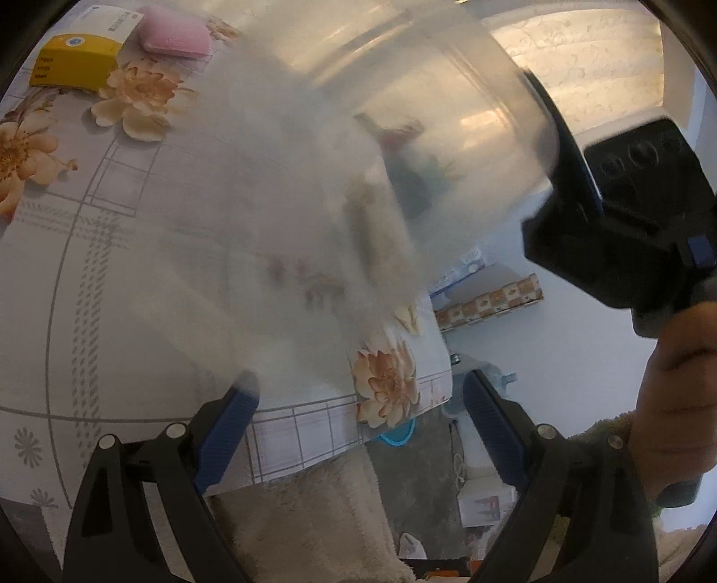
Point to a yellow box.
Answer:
(74, 62)

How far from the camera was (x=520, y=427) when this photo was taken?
0.230 feet

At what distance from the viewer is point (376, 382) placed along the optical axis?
8.96 inches

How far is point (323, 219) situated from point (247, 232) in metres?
0.103

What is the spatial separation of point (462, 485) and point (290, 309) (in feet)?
5.947

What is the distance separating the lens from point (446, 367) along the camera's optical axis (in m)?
0.384

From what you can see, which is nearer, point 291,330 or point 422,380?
point 291,330

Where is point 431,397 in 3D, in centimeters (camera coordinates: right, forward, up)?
(8.6, 30.8, -11.2)

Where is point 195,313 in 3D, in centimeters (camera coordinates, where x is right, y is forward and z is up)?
(-8.2, 12.2, -0.5)

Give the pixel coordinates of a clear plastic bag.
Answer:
(358, 189)

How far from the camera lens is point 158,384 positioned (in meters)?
0.093

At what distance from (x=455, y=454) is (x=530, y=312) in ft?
3.294

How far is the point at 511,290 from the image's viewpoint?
1473 mm

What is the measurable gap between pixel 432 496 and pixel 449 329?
1023mm

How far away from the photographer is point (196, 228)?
13.7 cm

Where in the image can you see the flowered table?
(90, 278)

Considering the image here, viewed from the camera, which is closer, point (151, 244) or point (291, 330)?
point (151, 244)

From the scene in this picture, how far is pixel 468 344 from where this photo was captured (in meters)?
1.720

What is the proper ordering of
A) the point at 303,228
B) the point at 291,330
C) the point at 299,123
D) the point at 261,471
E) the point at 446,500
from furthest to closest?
the point at 446,500
the point at 299,123
the point at 303,228
the point at 291,330
the point at 261,471

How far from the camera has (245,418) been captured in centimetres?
9.3
